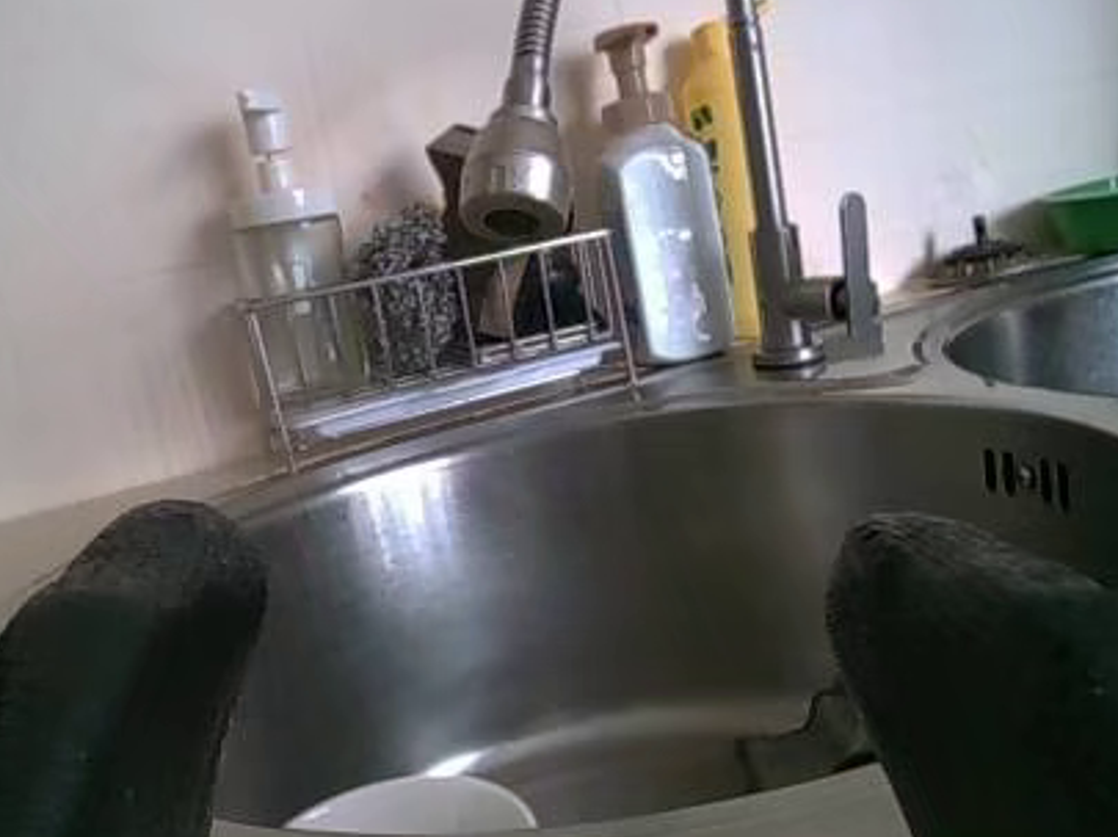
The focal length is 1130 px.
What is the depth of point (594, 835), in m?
0.193
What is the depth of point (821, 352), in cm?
57.7
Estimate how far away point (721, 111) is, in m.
0.629
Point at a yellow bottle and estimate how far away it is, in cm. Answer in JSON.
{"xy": [705, 98], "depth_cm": 63.3}
